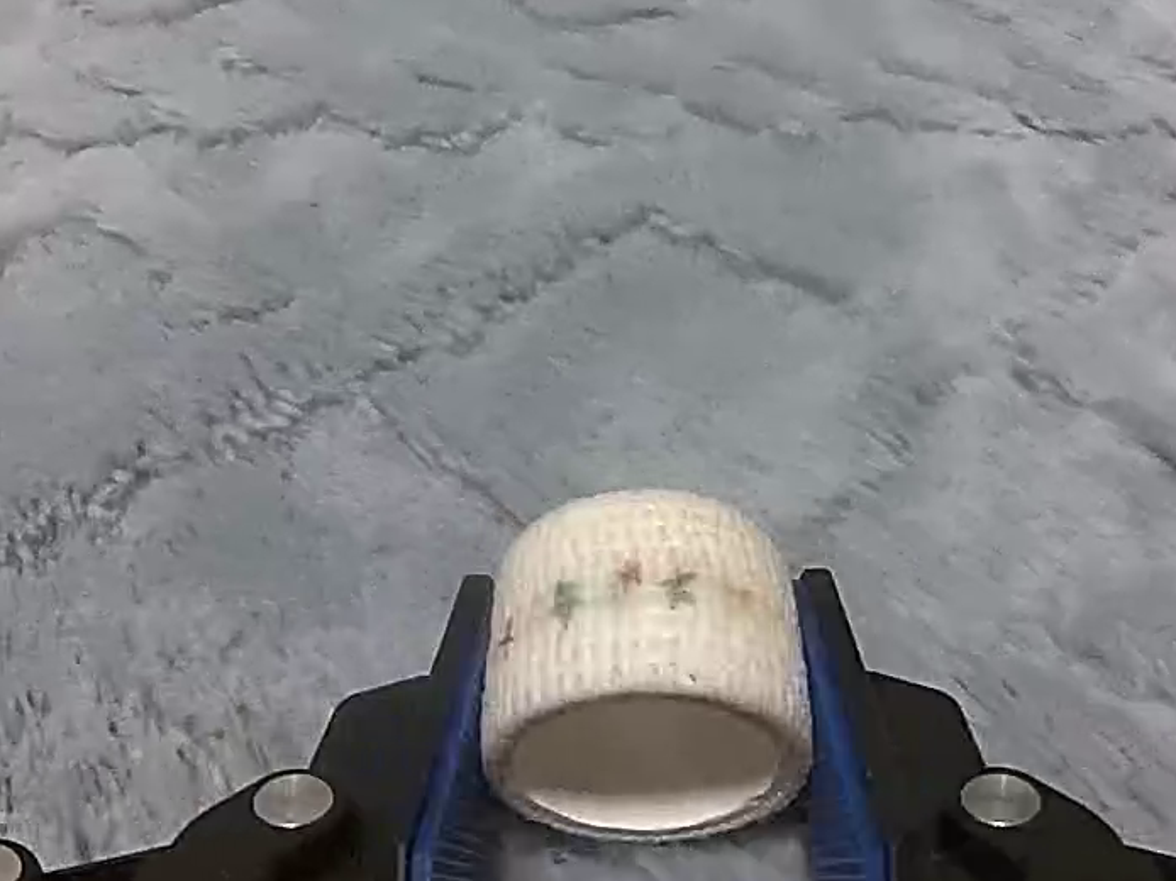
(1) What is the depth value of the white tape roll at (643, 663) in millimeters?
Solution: 90
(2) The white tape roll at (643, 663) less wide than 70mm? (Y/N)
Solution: Y
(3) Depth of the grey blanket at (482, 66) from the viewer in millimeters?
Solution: 194
